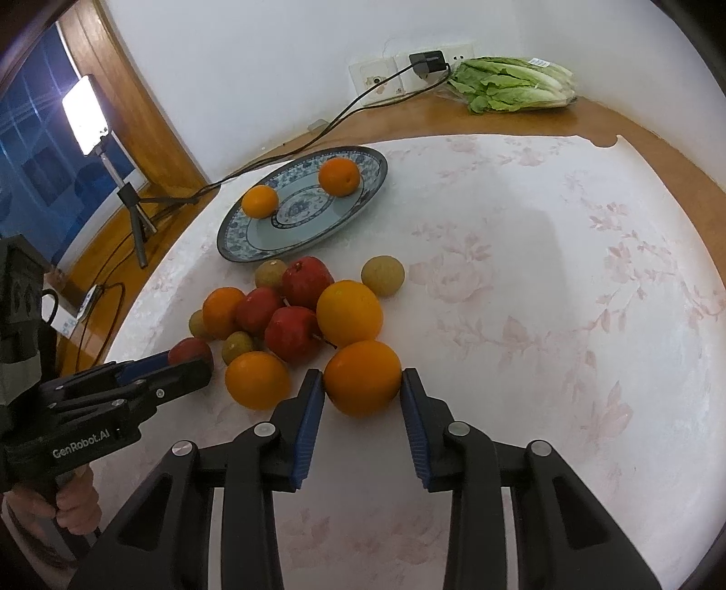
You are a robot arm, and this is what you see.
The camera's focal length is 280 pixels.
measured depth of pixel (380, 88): 40.7 centimeters.
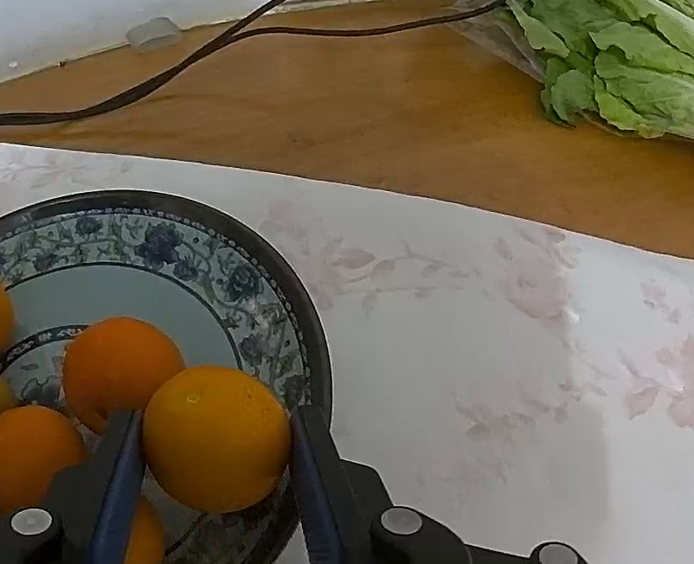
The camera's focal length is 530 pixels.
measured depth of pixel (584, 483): 14.4 centimeters.
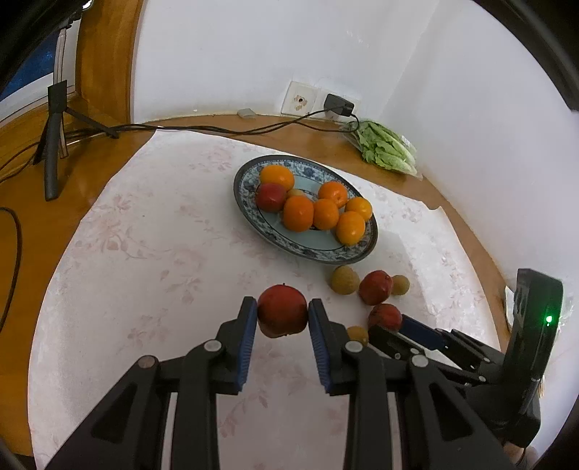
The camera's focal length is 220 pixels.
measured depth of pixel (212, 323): 14.9 centimeters.
